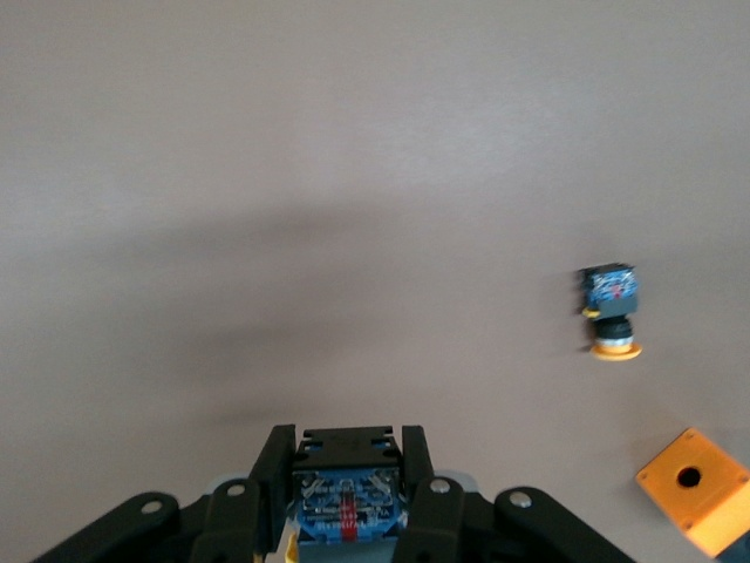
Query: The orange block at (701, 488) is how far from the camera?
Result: 14.7 in.
